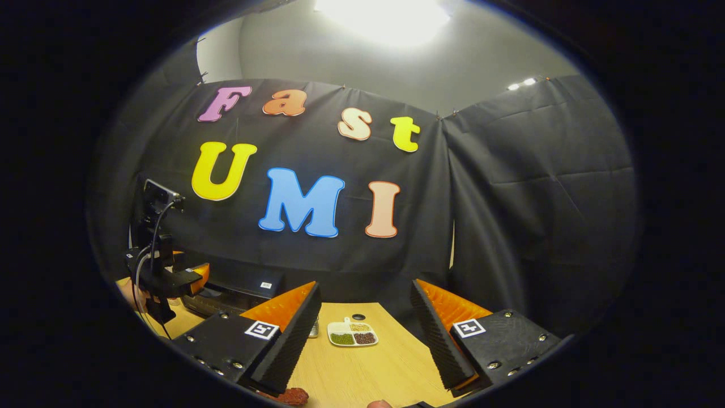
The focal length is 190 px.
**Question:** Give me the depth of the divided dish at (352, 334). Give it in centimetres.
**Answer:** 43.8 centimetres.

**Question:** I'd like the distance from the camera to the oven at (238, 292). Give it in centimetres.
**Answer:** 32.2 centimetres.

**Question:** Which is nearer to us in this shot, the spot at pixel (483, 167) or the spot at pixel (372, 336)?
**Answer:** The spot at pixel (372, 336).

